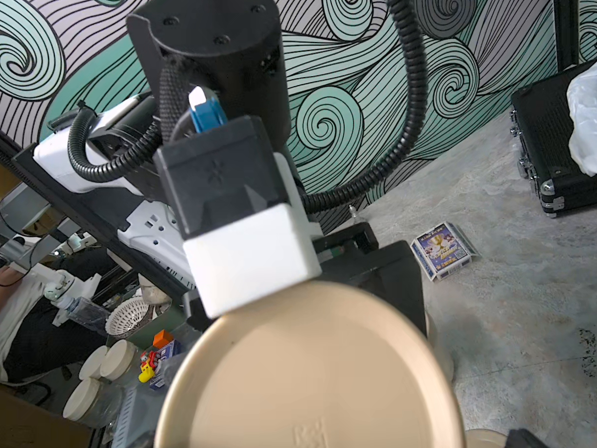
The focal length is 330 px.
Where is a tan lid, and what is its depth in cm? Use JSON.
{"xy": [123, 352], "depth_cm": 73.3}
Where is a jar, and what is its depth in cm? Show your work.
Location: (93, 403)
Edges: (71, 394), (118, 411)
Apparent size = sqrt((118 - 71)^2 + (411 - 394)^2) = 50 px
Real size ≈ 10.3 cm
Distance = focal length * real size / apparent size = 330 * 10.3 / 50 = 68.0 cm
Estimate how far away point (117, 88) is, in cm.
57.1
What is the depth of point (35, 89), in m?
0.544
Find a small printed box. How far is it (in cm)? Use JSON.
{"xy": [443, 251], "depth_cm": 57.4}
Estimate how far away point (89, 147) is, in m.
0.270
